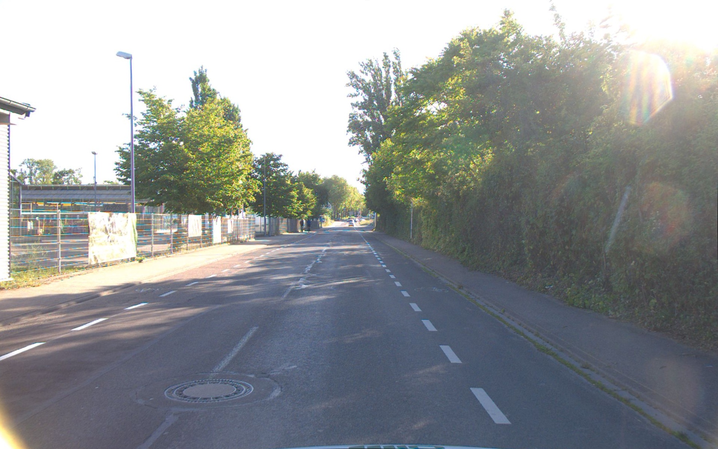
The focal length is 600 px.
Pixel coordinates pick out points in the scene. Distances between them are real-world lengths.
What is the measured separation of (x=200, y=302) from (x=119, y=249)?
1050cm

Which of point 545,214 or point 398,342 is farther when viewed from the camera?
point 545,214

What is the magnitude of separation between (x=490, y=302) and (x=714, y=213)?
185 inches

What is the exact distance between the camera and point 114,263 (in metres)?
20.9

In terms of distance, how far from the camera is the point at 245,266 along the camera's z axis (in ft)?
64.6

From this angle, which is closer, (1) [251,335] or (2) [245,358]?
(2) [245,358]

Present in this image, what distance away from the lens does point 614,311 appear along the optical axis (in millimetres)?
9519

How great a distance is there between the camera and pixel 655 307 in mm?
8776

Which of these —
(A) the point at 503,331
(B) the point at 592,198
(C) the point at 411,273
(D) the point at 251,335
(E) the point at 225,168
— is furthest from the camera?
(E) the point at 225,168

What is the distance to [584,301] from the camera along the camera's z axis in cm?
1056

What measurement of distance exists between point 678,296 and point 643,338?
4.23ft

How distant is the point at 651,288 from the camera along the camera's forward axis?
30.2ft

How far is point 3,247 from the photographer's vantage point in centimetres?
1284

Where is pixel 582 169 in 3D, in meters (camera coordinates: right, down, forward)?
(4.54, -1.02, 12.61)

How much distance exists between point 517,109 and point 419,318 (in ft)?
26.3

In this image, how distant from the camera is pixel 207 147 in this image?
30.5 m

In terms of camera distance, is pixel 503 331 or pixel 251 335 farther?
pixel 503 331

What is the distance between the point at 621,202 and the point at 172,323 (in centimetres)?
730

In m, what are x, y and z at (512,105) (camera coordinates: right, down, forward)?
(3.81, -2.83, 15.57)

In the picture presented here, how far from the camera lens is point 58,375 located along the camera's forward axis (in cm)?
584

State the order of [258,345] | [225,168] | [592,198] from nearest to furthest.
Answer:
1. [258,345]
2. [592,198]
3. [225,168]

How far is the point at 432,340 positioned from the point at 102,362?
12.7 ft

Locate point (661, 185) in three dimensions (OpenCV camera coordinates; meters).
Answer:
(4.21, -0.48, 8.57)
